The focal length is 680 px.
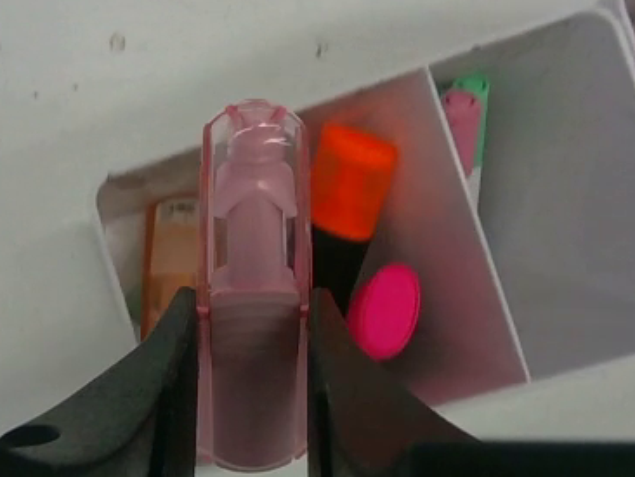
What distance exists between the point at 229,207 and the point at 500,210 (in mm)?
142

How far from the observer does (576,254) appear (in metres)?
0.218

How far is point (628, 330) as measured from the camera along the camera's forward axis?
0.198 m

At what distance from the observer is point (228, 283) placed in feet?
0.430

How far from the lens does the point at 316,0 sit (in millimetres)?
308

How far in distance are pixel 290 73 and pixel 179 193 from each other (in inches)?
3.78

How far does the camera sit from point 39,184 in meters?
0.264

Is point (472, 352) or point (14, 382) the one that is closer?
point (472, 352)

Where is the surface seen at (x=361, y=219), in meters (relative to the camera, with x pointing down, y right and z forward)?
(-0.006, 0.014, 0.224)

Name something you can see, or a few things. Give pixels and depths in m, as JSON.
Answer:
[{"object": "box", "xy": [592, 269], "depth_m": 0.213}]

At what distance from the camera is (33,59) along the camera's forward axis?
0.270 metres

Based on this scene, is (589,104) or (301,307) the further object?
(589,104)

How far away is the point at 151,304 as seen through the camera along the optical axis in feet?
0.713

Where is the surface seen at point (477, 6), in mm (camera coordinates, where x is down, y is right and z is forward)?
(-114, 79, 332)

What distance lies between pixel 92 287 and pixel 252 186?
0.155 meters

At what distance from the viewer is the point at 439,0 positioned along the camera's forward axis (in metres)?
0.327

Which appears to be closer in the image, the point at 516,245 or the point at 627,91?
the point at 627,91

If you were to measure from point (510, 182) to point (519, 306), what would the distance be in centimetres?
4.6
